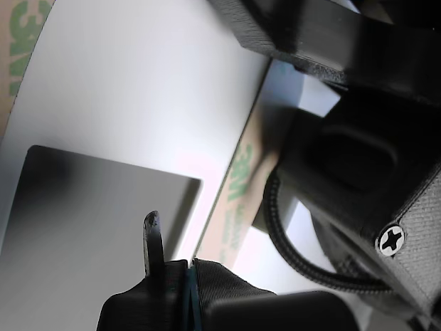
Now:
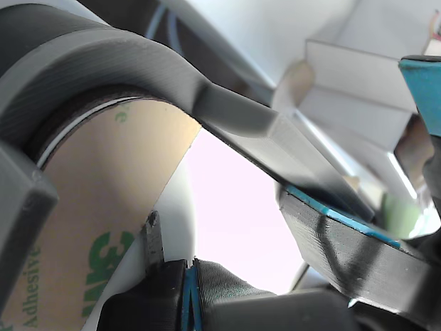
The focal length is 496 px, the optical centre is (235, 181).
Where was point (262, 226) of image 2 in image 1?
[192, 18]
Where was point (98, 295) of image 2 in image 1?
[23, 71]
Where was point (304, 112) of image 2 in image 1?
out of view
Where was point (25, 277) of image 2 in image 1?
out of view
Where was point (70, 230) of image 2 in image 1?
out of view
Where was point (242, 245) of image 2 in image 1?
[174, 37]
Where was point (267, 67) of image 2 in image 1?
out of view
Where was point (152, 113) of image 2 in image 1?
out of view
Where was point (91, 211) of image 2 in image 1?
out of view
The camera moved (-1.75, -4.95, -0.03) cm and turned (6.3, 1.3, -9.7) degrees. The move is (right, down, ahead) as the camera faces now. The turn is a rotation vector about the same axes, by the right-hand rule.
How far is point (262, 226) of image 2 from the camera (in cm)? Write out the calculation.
In image 1: (192, 18)
Lens distortion: too large to triangulate
Depth by eye ≈ 14.8 cm
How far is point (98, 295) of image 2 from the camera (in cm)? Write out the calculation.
In image 1: (23, 71)
Lens distortion: too large to triangulate
Depth by eye ≈ 10.6 cm
